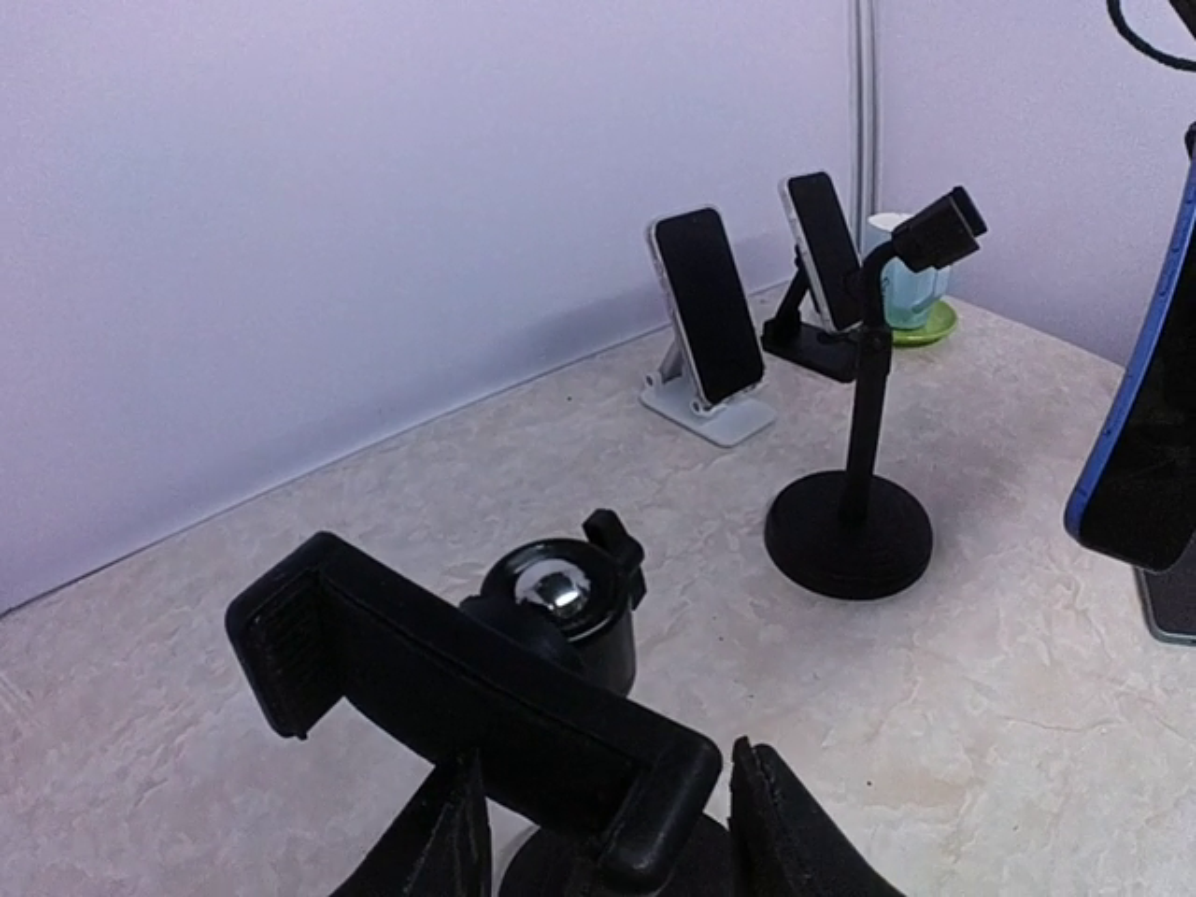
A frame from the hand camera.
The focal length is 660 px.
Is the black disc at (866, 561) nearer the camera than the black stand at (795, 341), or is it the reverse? The black disc.
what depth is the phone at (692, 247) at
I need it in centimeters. 48.0 centimeters.
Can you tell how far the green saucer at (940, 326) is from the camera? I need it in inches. 24.8 inches.
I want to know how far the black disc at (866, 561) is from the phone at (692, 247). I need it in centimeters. 26.0 centimeters.
